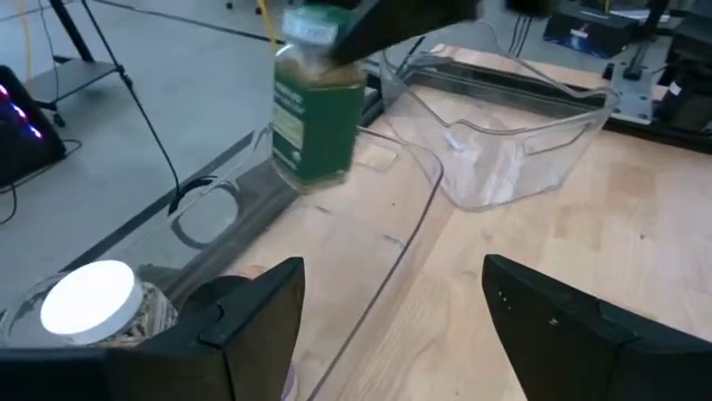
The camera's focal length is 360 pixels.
What left-right shift would put the TCP in line with the jar at (317, 106)?
a) 34 mm to the right
b) 34 mm to the left
Answer: b
Along the approach axis only, how far from the fingertips to the jar at (317, 106)?
a) 255 mm
b) 118 mm
Answer: b
How far above or below the gripper's pointing line does the jar at (317, 106) sit in the in-hand camera?
a) 37 mm down
b) 37 mm up
Answer: b
